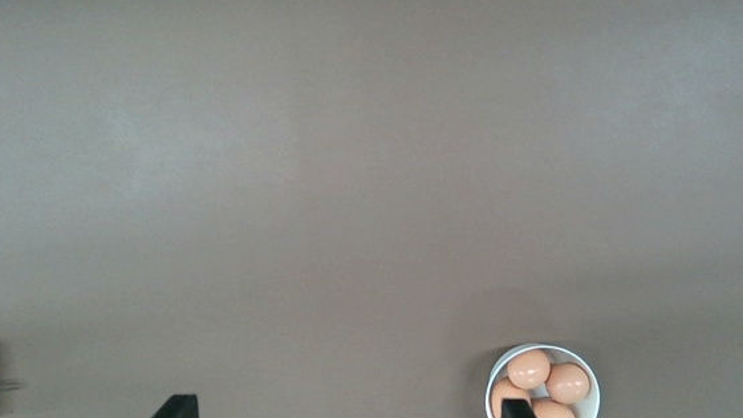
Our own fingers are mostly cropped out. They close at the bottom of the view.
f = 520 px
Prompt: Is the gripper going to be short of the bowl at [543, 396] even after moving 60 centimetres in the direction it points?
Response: No

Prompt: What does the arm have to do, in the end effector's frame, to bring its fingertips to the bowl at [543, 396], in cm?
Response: It's 17.9 centimetres to the right, 16.7 centimetres down and 35.9 centimetres forward in the gripper's frame.

